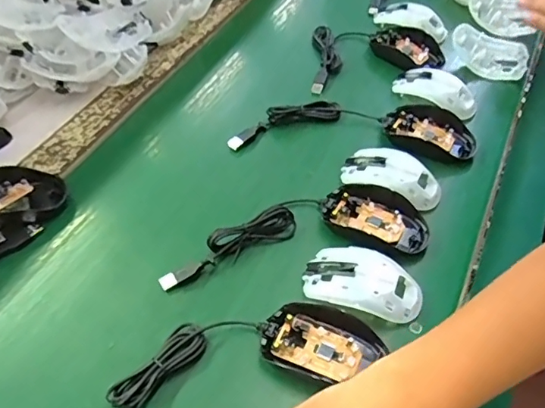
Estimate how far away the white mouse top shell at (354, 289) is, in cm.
42.8
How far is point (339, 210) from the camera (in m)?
0.455
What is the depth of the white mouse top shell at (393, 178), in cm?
50.6
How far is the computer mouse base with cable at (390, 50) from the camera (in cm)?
64.9
